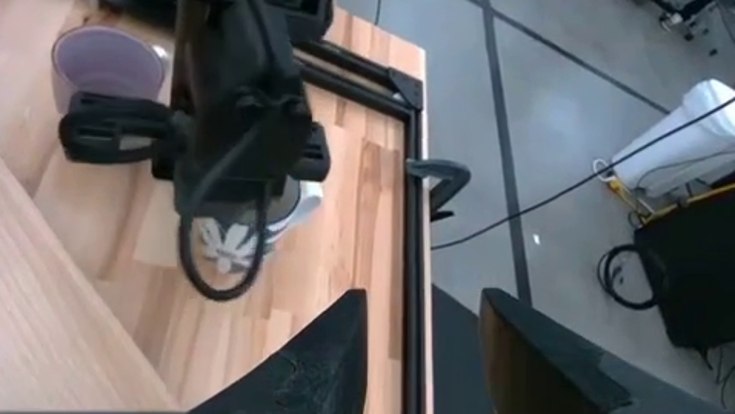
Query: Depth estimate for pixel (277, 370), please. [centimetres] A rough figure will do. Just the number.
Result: 7
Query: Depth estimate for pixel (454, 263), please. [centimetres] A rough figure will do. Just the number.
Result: 185
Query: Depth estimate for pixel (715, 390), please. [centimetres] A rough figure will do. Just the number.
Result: 221
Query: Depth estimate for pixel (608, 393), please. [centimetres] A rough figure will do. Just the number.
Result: 6
